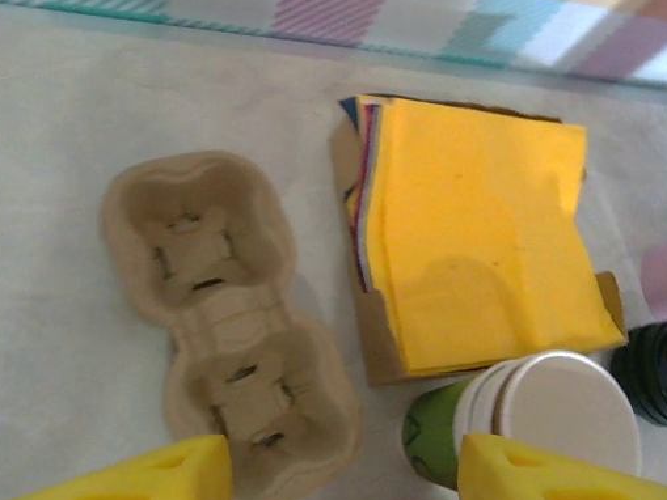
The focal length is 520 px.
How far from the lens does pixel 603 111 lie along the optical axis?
0.577 m

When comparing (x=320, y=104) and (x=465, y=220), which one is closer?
(x=465, y=220)

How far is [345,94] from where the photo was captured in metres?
0.453

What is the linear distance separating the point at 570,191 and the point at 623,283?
0.126 metres

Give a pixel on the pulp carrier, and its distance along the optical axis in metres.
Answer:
(222, 333), 0.291 metres

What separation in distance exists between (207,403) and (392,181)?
0.659 feet

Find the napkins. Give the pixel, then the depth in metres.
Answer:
(472, 234), 0.403 metres

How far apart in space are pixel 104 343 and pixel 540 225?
344 mm

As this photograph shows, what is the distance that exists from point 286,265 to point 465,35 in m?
0.328

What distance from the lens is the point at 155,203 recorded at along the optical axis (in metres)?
0.317

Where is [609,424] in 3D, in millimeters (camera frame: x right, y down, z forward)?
(148, 93, 267)

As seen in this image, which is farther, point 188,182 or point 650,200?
point 650,200

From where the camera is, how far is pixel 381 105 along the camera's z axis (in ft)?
1.201

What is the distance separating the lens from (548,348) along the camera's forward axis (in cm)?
38.8

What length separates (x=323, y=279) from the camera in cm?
39.0

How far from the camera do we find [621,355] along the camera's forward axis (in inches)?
17.40

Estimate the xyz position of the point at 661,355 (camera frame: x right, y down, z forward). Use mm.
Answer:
(290, 93, 444)

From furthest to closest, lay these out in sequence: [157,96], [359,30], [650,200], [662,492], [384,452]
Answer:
[650,200] > [359,30] > [157,96] > [384,452] > [662,492]

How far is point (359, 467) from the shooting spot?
0.355m
